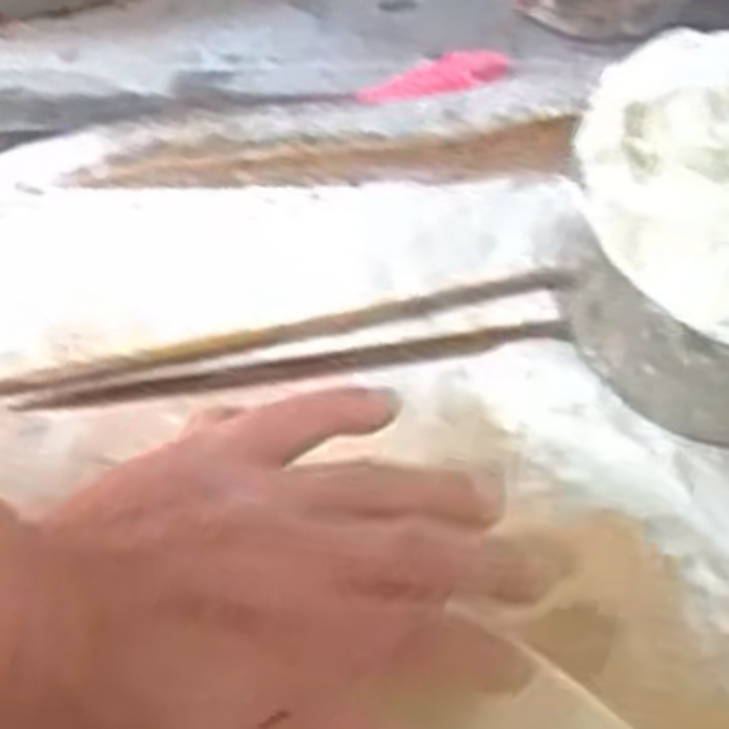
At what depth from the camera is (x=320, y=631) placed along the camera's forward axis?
40.5 cm

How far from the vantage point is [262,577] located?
400 millimetres

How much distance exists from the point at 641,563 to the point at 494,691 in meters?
0.089

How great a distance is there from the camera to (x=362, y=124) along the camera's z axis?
54.0 cm

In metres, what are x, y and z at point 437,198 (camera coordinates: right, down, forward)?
(0.028, -0.064, 0.562)

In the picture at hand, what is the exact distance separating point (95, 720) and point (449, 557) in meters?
0.111

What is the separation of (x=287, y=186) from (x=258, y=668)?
0.708 feet

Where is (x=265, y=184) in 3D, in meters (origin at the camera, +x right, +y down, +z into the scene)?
(-0.037, -0.068, 0.551)

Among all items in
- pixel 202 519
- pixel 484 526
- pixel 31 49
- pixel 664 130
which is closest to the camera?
pixel 202 519

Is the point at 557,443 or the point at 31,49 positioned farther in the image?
the point at 31,49

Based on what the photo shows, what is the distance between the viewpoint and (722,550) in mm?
506

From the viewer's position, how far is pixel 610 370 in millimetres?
526

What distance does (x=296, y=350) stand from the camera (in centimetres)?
52.0

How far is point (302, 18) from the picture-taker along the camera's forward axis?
61.1cm

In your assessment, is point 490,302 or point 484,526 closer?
point 484,526

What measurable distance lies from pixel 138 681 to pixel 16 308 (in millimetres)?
171

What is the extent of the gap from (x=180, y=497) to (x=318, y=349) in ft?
0.386

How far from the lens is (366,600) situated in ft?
1.363

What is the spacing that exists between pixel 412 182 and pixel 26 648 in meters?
0.246

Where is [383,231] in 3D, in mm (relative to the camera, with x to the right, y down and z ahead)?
(7, -50, 552)

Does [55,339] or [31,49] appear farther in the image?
[31,49]

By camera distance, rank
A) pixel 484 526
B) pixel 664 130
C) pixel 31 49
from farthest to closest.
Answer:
pixel 31 49, pixel 664 130, pixel 484 526

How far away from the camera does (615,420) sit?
526 mm
